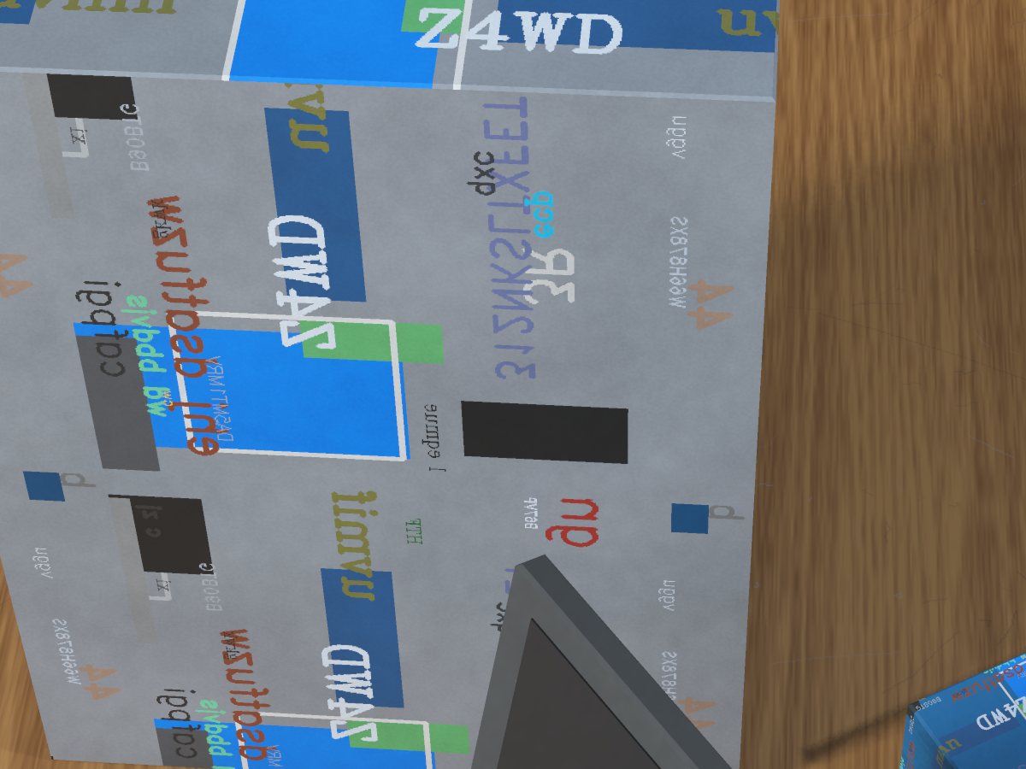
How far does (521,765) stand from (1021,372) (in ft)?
1.058

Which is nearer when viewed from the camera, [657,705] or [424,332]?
[657,705]

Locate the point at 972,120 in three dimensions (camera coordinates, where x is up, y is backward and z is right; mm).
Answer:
(90, -1014, 157)

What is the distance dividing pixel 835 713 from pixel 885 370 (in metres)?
0.133

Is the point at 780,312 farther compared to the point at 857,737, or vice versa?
the point at 780,312

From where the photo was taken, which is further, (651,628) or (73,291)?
(651,628)

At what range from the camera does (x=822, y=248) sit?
0.976 metres

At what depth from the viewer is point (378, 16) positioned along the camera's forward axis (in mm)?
654

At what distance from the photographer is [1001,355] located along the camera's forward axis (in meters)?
0.943

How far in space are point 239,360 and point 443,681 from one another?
0.442 ft

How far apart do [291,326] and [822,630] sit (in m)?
0.240

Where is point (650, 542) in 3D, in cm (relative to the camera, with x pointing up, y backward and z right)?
(-4.0, -75.1, 3.5)

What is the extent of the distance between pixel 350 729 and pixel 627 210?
223mm

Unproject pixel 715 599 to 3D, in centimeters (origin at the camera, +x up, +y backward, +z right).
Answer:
(-5.5, -76.6, 5.2)

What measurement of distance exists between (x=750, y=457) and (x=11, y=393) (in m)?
0.181

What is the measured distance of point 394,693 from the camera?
2.659ft

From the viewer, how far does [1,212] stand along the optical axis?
0.680m

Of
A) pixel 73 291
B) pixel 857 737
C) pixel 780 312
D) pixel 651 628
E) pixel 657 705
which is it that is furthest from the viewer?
pixel 780 312

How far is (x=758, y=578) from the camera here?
0.887m

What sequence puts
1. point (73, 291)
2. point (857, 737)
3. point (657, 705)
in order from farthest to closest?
point (857, 737) > point (73, 291) > point (657, 705)

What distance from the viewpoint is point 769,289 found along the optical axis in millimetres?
964

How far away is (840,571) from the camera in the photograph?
88.8 centimetres

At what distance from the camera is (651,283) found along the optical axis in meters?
0.679
